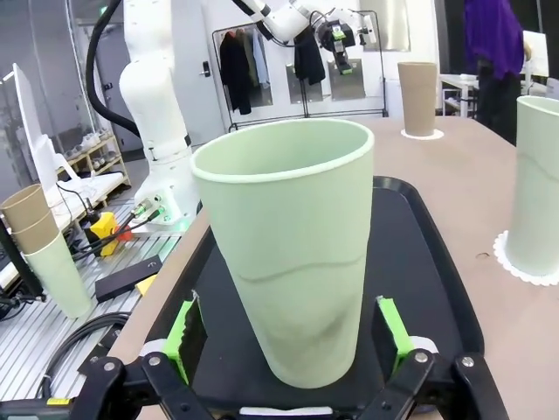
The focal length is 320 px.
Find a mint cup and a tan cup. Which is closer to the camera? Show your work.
Mint cup: pixel (286, 185), depth ≈ 10.9 cm
Tan cup: pixel (417, 76), depth ≈ 55.2 cm
Compare the depths: 10.9 < 55.2
Answer: mint cup
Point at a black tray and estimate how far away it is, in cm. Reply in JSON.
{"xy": [410, 266], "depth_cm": 28.4}
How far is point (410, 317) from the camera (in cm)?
23.3
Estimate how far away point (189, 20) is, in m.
3.294
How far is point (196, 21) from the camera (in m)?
3.300
